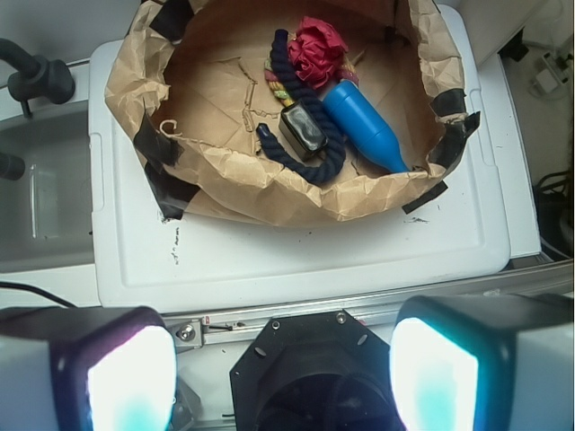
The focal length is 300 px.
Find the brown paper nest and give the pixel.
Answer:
(269, 193)

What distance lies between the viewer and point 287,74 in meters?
0.294

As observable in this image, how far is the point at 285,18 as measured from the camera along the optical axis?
31.0cm

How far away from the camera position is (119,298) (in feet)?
1.037

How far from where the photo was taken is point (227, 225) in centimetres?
32.1

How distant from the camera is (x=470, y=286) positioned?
0.307 metres

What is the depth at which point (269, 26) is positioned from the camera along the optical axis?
1.025ft

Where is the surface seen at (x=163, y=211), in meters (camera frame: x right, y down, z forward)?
(-0.120, -0.009, 0.322)

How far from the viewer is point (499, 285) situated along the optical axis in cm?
30.7

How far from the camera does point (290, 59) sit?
29.6 cm
